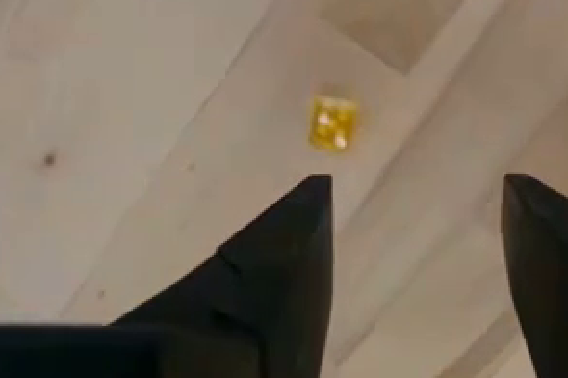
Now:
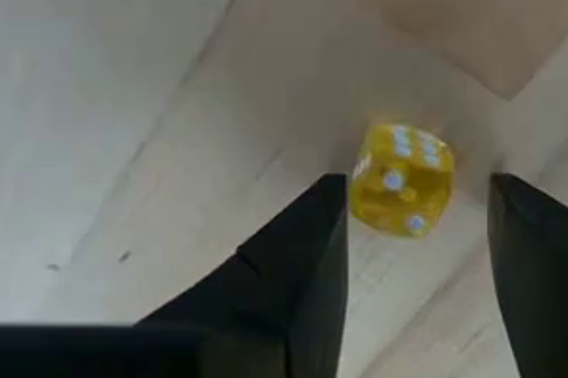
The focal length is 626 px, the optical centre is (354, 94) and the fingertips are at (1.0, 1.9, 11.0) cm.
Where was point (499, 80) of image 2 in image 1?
[399, 63]
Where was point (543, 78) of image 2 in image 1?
[423, 62]
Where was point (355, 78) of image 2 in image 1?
[318, 63]
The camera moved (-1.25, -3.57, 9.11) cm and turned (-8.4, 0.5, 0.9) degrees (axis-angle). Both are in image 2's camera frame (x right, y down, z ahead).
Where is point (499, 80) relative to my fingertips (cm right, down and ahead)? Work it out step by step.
In image 1: (399, 63)
Lens distortion: small
Corrected for the turn = (399, 63) rotated by (8.4, -0.5, -0.9) degrees = (393, -31)
Disparity in y = -31 - 80 = -111 px
Pixels from centre = -31 - 94 = -125 px
Depth = (focal length × move down - pixels from centre × move ahead) / disparity = (626 × (-3.57) - (-125) × 9.11) / (-111) = (-2234.82 - (-1138.75)) / (-111) = -1096.07 / (-111) = 9.9 cm
Right of the camera = (x - centre x) × depth / focal length = (499 - 354) × 9.9 / 626 = 2.3 cm
Down from the camera = (y - centre y) × depth / focal length = (80 - 94) × 9.9 / 626 = -0.2 cm
From the fingertips = (right, down, depth) - fingertips = (2.3, -0.2, 9.9) - (1.0, 1.9, 11.0) = (1.3, -2.1, -1.1) cm
Is that point where the fingertips would close? no
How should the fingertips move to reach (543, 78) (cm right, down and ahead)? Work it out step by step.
In image 1: (423, 62)
Lens distortion: small
Corrected for the turn = (423, 62) rotated by (8.4, -0.5, -0.9) degrees = (417, -32)
Disparity in x = 417 - 543 = -126 px
Pixels from centre = 417 - 354 = 63 px
Depth = (focal length × move right - pixels from centre × move ahead) / disparity = (626 × (-1.25) - 63 × 9.11) / (-126) = (-782.5 - 573.93) / (-126) = -1356.43 / (-126) = 10.8 cm
Right of the camera = (x - centre x) × depth / focal length = (543 - 354) × 10.8 / 626 = 3.3 cm
Down from the camera = (y - centre y) × depth / focal length = (78 - 94) × 10.8 / 626 = -0.3 cm
From the fingertips = (right, down, depth) - fingertips = (3.3, -0.3, 10.8) - (1.0, 1.9, 11.0) = (2.3, -2.2, -0.2) cm
Is that point where the fingertips would close? no
